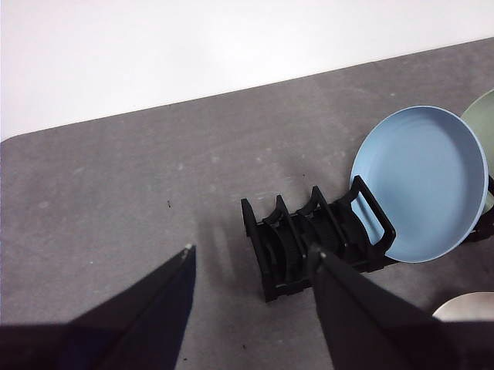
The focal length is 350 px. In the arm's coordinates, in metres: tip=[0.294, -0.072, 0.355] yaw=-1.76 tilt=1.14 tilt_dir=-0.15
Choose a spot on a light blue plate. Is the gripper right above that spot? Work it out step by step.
Light blue plate: pixel (421, 181)
Spot straight below the gripper: below the picture
Error right in the picture ~ 0.207 m
Error up in the picture ~ 0.271 m
Picture right, in the arm's axes = (cos(yaw), sin(yaw)) = (cos(-1.76), sin(-1.76)) = (-0.188, -0.982)
Picture up, in the arm's axes = (-sin(yaw), cos(yaw)) = (0.982, -0.188)
Move = error right * picture right + error up * picture up = 0.207 * (-0.188, -0.982) + 0.271 * (0.982, -0.188) = (0.227, -0.254) m
Goal = tip + move = (0.294, -0.072) + (0.227, -0.254) = (0.521, -0.326) m
Distance to move = sqrt(0.227**2 + (-0.254)**2) = 0.341 m
Lined up (within 0.02 m)? 0.341 >= 0.02, so no
